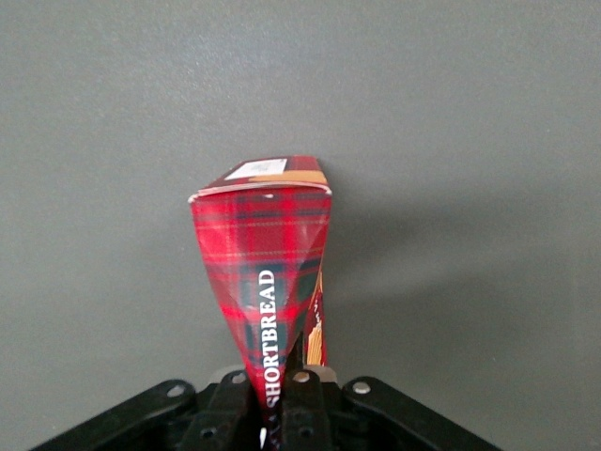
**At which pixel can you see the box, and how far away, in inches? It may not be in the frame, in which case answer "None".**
(265, 254), 4.1 inches

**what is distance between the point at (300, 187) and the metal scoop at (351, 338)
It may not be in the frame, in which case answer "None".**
None

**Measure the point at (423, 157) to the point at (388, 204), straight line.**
1.3 inches

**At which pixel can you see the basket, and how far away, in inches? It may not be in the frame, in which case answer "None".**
None

